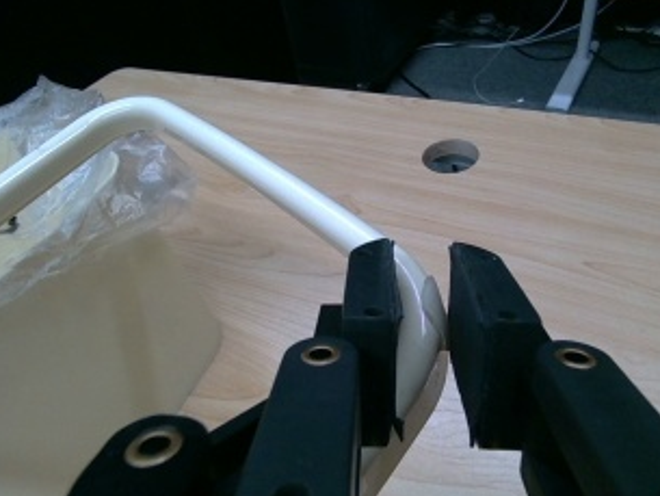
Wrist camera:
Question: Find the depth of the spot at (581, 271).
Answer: 29.6 centimeters.

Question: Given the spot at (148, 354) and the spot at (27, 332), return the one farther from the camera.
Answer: The spot at (148, 354).

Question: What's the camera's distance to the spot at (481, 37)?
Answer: 188.3 centimeters.

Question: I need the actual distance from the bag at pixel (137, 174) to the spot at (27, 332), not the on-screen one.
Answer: 8.2 centimeters.

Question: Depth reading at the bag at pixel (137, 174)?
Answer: 23.2 centimeters.

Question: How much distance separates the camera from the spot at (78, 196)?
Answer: 21.8 centimeters.

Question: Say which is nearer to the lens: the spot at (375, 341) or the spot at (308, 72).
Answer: The spot at (375, 341).

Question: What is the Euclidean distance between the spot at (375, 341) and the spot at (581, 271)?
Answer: 27.3 centimeters.

